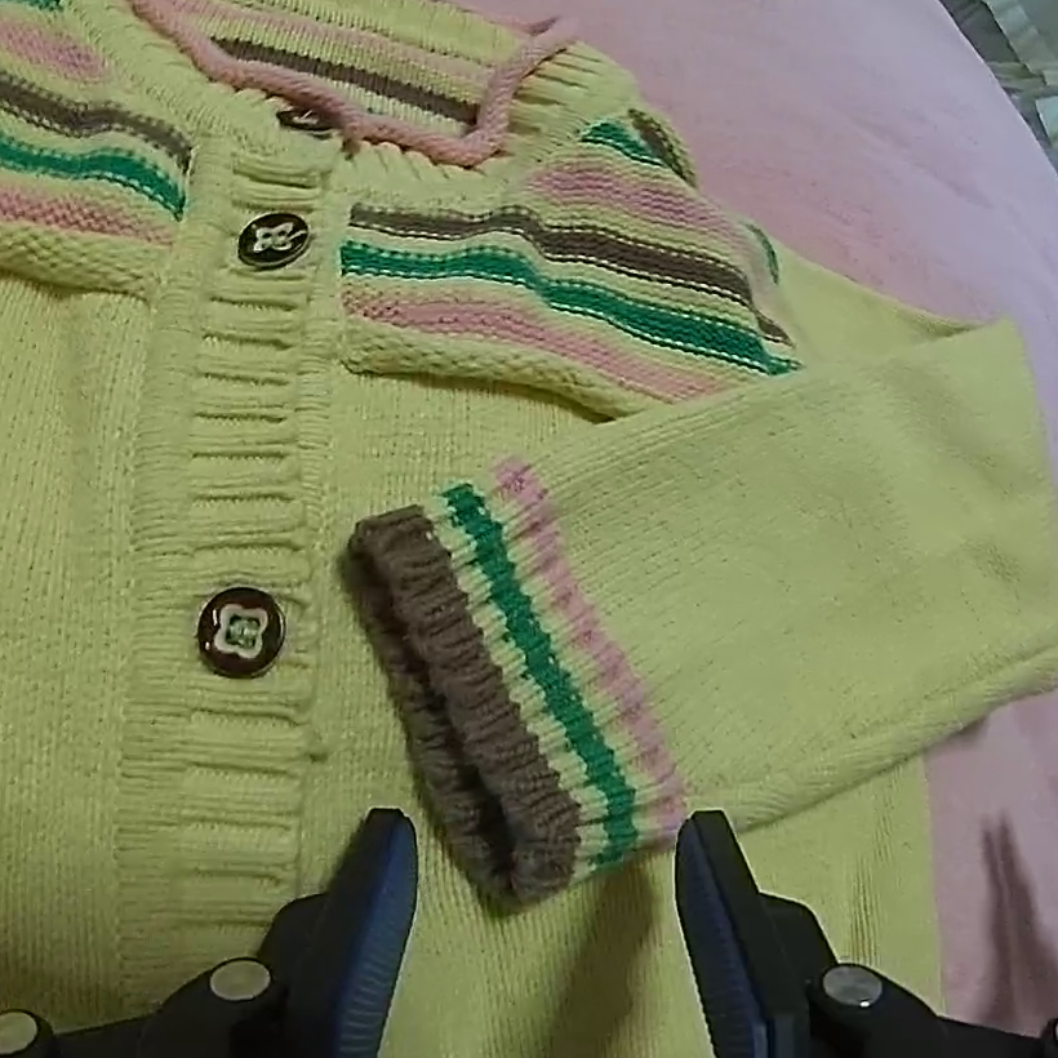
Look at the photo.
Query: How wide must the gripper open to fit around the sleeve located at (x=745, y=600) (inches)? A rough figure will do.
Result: approximately 3 in
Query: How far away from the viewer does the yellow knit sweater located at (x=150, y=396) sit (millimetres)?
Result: approximately 104 mm
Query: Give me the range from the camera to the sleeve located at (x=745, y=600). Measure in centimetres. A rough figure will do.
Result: approximately 15 cm
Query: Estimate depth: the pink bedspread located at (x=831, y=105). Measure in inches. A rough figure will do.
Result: approximately 11 in
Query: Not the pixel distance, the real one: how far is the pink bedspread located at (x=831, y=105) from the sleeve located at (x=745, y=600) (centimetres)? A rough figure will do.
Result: approximately 28 cm
